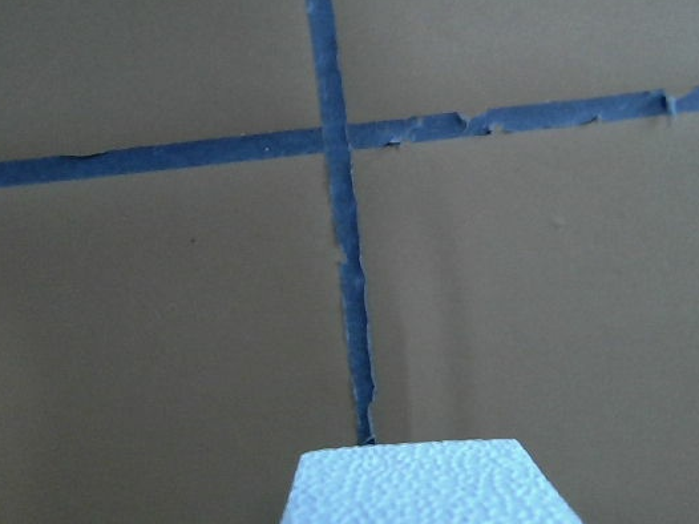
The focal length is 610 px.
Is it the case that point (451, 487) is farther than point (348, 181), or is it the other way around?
point (348, 181)

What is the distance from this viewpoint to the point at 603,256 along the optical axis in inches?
9.08

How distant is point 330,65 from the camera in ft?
0.769

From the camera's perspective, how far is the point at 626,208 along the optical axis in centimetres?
23.0

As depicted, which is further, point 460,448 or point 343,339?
point 343,339

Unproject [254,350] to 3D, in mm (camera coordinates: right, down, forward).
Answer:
(-36, 34, 236)

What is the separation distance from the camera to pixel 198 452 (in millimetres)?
238

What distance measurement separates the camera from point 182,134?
0.237 meters

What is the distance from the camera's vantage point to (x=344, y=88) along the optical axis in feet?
0.768

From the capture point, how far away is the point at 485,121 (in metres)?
0.232

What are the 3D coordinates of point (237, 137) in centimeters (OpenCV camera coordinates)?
(-4.3, -4.7, 23.6)

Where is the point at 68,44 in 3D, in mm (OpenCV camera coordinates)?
(-107, -83, 239)

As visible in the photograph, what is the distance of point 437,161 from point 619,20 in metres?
0.087

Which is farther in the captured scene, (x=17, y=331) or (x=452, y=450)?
(x=17, y=331)

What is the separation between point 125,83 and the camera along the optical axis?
0.238m

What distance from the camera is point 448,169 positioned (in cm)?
23.3

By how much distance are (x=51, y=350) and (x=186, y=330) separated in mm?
53

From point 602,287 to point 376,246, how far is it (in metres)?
0.087

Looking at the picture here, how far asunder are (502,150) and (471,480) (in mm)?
152

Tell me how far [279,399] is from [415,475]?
0.131 m

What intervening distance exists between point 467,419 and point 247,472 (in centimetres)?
8.7
